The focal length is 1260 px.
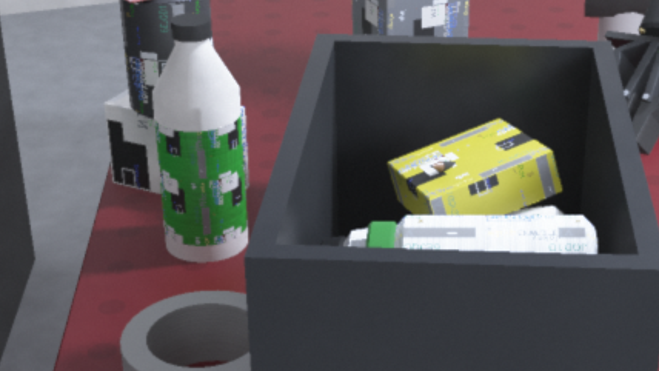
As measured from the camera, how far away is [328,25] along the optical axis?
4.961ft

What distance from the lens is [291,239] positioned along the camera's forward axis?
0.668 m

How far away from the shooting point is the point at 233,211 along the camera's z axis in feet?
3.342

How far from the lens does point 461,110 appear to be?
86.5 cm

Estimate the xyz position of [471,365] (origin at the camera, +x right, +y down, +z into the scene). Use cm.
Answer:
(7.0, 8.8, 61.5)

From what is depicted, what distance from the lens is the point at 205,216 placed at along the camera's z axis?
1.008m

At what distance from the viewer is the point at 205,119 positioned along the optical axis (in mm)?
971

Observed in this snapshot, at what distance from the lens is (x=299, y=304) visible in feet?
1.996

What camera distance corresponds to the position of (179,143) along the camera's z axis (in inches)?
38.62

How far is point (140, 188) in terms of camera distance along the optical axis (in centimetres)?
114.1
